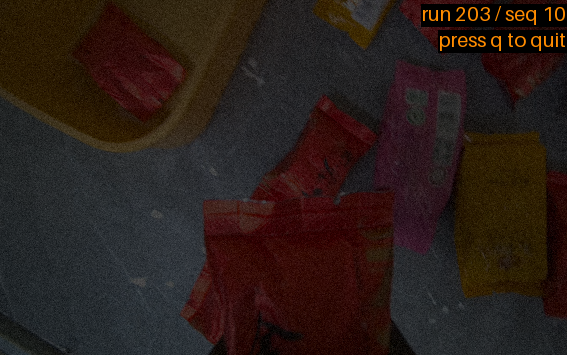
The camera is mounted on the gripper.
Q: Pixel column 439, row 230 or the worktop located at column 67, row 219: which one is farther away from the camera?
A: The worktop located at column 67, row 219.
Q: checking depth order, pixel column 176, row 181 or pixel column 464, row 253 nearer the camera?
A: Pixel column 464, row 253.
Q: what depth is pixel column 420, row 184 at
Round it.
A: ~8 in.
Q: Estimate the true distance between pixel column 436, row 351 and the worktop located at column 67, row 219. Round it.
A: ~13 in.
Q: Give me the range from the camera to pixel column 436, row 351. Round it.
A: ~9 in.
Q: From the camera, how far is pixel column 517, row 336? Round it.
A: ~9 in.
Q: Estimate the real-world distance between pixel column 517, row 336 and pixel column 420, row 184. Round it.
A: ~6 in.
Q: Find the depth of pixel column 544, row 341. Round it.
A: ~8 in.
